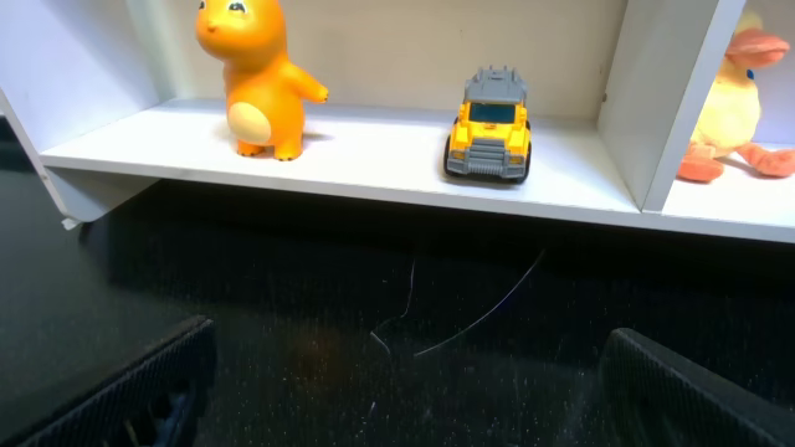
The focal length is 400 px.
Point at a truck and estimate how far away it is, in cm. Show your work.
Location: (490, 144)
Edges: (455, 119), (529, 127)
Span in the image = sqrt((529 - 455)**2 + (127 - 119)**2) = 74 px
Real span ~ 5.3 cm
Depth = focal length * real span / span in the image = 400 * 5.3 / 74 = 28.6 cm
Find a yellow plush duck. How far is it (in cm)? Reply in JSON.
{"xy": [729, 117], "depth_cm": 29.7}
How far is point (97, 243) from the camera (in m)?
0.42
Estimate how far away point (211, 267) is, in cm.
37.8
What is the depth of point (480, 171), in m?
0.29
